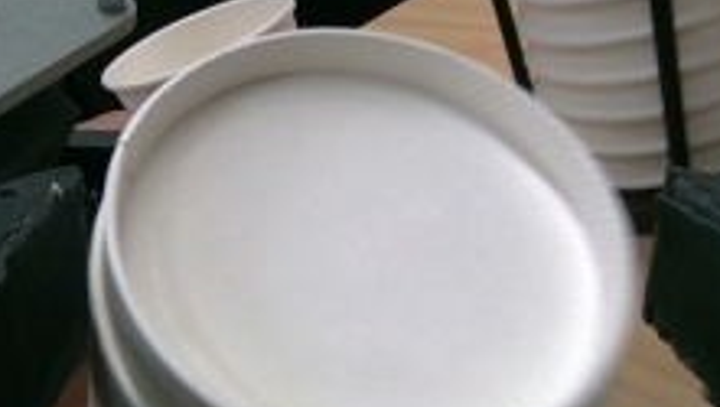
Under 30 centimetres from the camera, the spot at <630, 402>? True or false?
true
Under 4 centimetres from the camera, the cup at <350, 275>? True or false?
false
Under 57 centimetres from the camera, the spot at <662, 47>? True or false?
true
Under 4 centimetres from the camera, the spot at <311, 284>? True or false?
false
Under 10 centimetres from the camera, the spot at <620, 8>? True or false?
false
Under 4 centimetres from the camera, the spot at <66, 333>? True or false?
false
